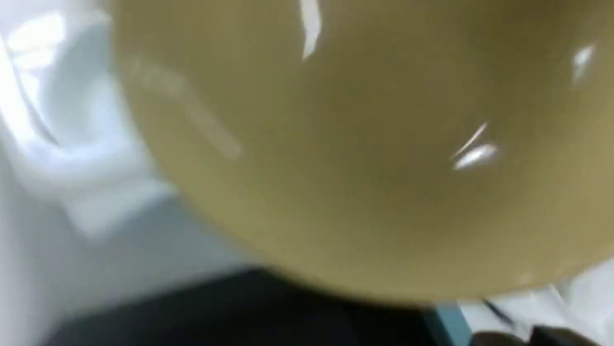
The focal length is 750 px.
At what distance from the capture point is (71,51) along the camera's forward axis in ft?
1.697

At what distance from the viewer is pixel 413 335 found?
524 mm

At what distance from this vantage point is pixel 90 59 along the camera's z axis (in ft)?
1.718

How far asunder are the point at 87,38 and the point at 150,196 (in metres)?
0.121

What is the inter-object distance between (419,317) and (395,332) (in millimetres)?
21

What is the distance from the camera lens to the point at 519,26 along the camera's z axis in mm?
304

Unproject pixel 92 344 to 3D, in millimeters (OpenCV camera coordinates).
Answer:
(-137, 110, 470)

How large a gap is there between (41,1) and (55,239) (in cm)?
21.8

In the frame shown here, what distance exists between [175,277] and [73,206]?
89 mm

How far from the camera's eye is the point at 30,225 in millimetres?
504

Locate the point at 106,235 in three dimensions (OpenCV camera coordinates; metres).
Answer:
(-0.139, 0.044, 0.512)

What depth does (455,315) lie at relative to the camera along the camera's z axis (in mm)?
446

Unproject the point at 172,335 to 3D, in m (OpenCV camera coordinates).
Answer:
(-0.088, 0.107, 0.484)

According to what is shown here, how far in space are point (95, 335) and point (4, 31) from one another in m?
0.264

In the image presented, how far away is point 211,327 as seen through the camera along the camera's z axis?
1.618 feet

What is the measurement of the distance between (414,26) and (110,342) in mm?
285

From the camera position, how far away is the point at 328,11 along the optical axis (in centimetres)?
32.0

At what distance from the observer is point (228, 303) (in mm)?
505
